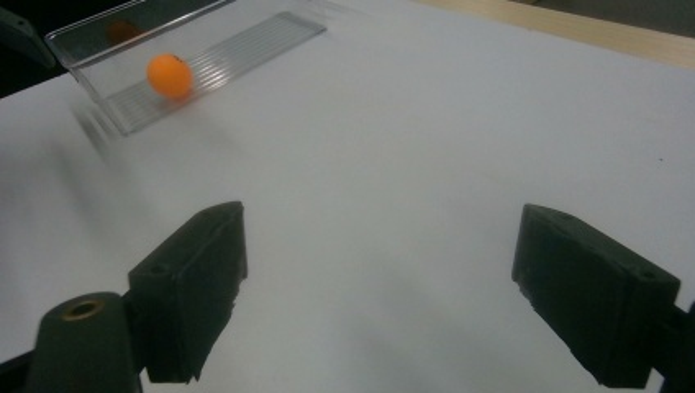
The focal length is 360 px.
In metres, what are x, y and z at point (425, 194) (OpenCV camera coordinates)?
(0.053, -0.001, 0.241)

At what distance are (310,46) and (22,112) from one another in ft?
1.07

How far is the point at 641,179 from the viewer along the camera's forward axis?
0.23 metres

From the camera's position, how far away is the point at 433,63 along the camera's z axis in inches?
13.58

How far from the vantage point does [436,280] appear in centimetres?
20.0

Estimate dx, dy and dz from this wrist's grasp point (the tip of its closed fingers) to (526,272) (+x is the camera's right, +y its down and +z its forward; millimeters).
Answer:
(37, 13, -22)

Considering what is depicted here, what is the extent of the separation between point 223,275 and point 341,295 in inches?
5.17

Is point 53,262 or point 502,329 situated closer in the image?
point 502,329

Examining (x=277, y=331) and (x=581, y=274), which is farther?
(x=277, y=331)

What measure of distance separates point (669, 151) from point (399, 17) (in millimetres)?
299

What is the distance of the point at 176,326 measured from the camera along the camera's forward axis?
64 millimetres

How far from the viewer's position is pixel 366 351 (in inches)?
7.11

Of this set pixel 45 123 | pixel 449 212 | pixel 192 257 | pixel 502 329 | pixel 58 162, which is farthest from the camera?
pixel 45 123

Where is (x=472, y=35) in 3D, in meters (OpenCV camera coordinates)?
(0.131, -0.168, 0.369)

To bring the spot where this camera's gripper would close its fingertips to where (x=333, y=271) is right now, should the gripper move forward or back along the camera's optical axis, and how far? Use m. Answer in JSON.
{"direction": "forward", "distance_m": 0.101}

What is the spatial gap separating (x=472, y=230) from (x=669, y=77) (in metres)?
0.23

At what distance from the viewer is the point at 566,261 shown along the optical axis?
77 mm

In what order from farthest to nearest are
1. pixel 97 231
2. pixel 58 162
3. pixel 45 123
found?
pixel 45 123
pixel 58 162
pixel 97 231

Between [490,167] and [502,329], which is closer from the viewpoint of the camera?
[502,329]

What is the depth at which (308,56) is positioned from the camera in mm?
384

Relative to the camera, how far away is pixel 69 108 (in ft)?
1.25

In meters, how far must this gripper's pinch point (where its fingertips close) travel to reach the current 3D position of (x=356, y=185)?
0.14

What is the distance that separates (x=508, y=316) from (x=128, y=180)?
11.56 inches

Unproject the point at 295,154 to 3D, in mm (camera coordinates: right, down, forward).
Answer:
(-41, -33, 285)

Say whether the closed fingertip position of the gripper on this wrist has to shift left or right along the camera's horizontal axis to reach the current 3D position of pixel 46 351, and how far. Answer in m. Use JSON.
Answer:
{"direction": "left", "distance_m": 0.052}

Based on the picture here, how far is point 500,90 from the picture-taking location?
0.30m

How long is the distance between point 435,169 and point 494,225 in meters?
0.06
